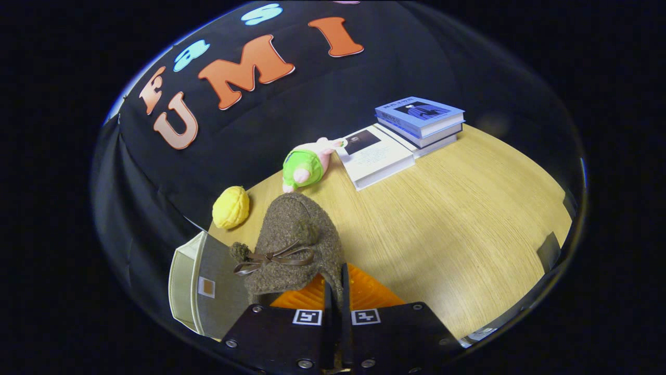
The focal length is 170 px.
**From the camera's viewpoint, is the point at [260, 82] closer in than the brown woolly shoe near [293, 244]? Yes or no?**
No.

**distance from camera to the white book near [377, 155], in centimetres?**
Around 39.2 centimetres.

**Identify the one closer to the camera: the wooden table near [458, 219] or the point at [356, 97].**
The wooden table near [458, 219].

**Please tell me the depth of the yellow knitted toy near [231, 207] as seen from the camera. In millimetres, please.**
Around 465 millimetres.

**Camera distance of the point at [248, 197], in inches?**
Around 21.4 inches.

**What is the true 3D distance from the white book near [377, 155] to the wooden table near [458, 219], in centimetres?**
Around 24.5 centimetres.

